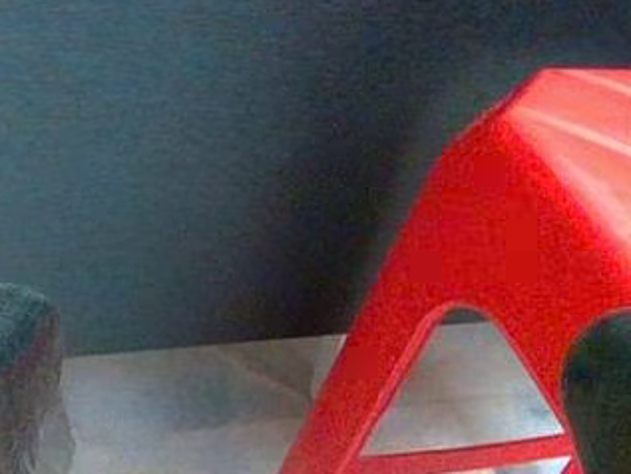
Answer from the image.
Q1. What's the depth of the stool leg at 321,415 in this frame?
A1. Approximately 0.440 metres.

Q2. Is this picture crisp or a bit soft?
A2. A bit soft and grainy

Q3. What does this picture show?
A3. It shows part of a red plastic stool on a light floor in front of a dark blue-grey surface, with dark gripper tips at the edges.

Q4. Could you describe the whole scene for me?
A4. A bright red plastic stool, only partly in view, stands on the right on a pale, marbled-looking floor. Behind it is a plain dark blue-grey surface. Dark shapes, probably the gripper's fingers, poke in at the lower left and right edges.

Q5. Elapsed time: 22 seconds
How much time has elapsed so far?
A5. 22 seconds

